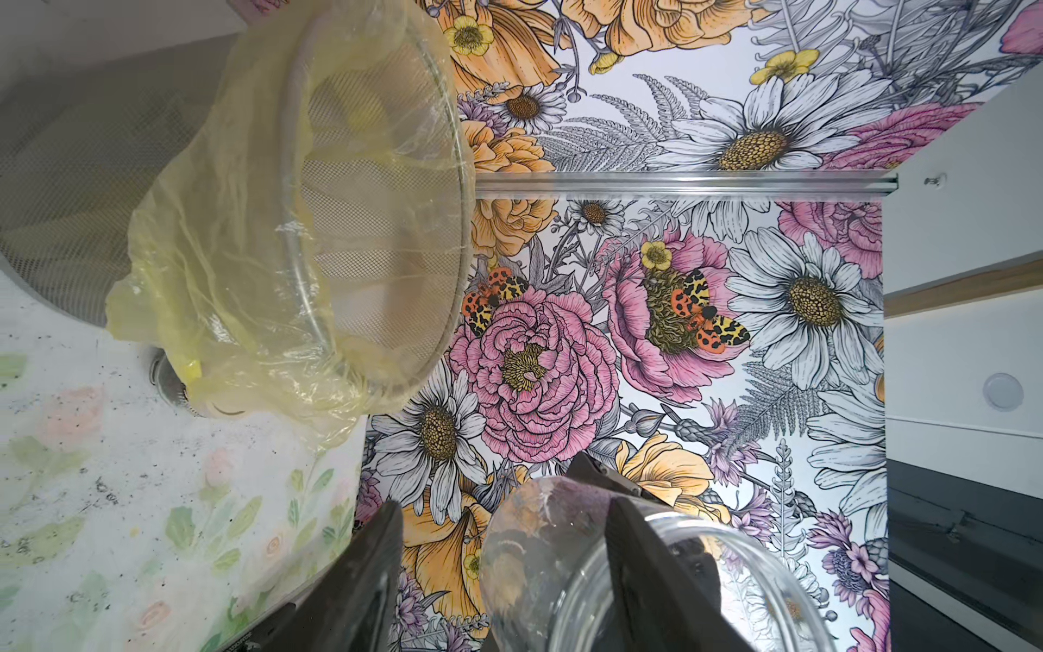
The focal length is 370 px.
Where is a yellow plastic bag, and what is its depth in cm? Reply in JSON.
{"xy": [299, 234], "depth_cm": 16.6}
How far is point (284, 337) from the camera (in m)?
0.175
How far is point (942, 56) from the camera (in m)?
0.447
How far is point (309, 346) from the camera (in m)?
0.181
